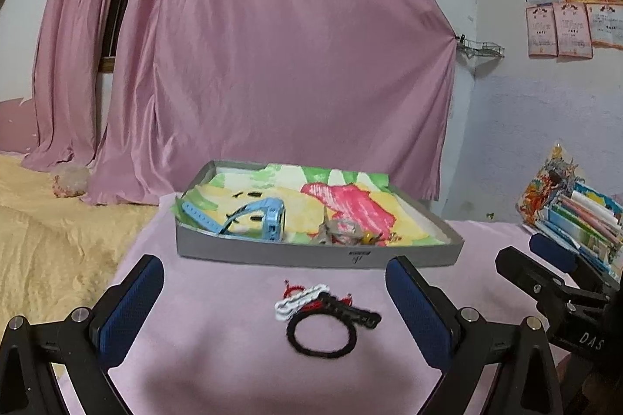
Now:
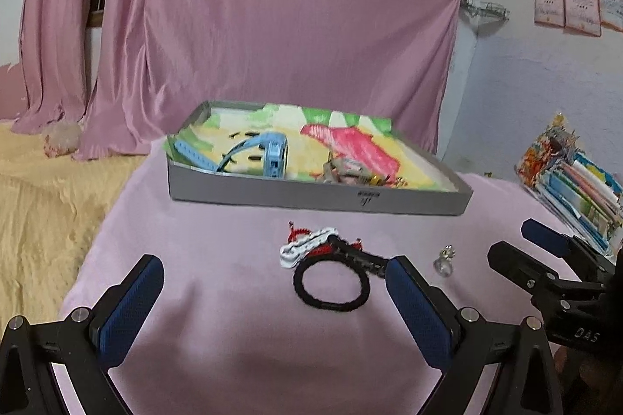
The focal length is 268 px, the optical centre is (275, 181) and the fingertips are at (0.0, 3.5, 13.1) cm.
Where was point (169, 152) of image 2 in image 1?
[177, 214]
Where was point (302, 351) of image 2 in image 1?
[292, 391]
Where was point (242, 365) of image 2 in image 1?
[239, 400]
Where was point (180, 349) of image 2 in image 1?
[184, 386]
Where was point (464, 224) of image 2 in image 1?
[456, 273]
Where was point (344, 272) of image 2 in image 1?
[333, 325]
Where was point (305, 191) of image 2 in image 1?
[300, 252]
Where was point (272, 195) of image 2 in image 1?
[270, 256]
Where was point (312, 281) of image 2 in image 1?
[304, 332]
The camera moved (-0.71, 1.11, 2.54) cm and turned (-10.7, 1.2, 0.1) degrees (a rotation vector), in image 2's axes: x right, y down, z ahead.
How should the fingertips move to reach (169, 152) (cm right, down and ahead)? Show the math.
Match in image 1: (177, 214)
Lens distortion: too large to triangulate
Depth ~ 21.5 cm
Right of the camera ~ -9.0 cm
Down from the camera ~ -2.5 cm
From the fingertips = (right, down, depth) - fingertips = (-9.0, -2.5, 21.5) - (0.0, 3.5, 13.1) = (-9.0, -6.0, 8.4) cm
If I closed now, would that point be between the fingertips? no
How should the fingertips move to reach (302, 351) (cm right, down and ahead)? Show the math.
Match in image 1: (292, 391)
Lens distortion: too large to triangulate
Depth ~ 12.5 cm
Right of the camera ~ 1.5 cm
Down from the camera ~ 9.3 cm
From the fingertips = (right, down, depth) - fingertips = (1.5, 9.3, 12.5) - (0.0, 3.5, 13.1) = (1.5, 5.8, -0.6) cm
If I closed now, would that point be between the fingertips? no
